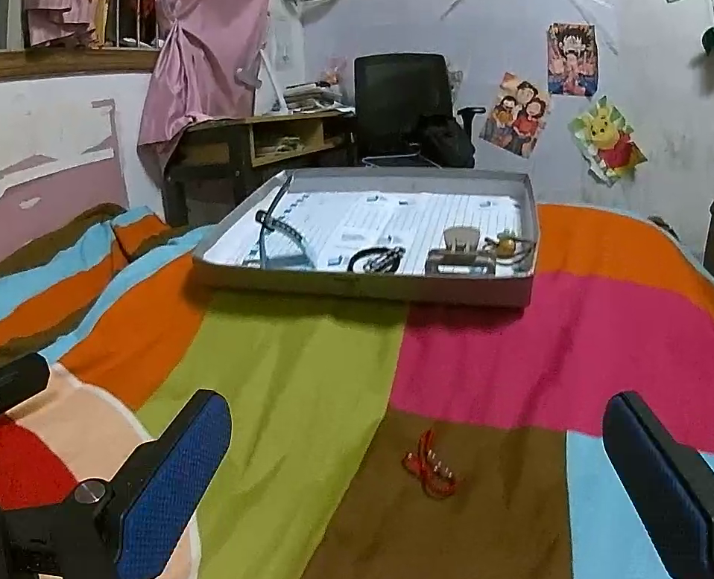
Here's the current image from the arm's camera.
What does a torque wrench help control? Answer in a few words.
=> How tightly a fastener is turned
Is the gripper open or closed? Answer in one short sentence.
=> The gripper is open.
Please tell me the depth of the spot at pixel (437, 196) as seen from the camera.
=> 58.5 centimeters.
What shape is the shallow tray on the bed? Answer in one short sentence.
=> The tray is rectangular.
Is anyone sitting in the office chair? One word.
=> No
